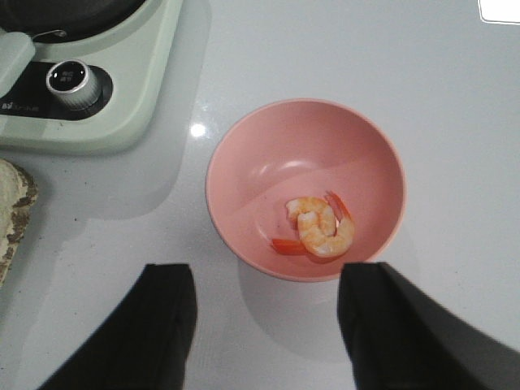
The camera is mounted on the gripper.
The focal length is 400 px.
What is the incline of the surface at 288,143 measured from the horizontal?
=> 61°
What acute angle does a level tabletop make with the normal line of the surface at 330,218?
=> 75°
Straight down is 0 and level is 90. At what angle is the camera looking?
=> 22°
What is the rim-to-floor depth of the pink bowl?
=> 49 millimetres
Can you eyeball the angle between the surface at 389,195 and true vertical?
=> 31°
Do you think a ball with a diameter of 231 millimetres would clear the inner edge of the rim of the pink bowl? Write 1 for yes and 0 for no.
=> 0
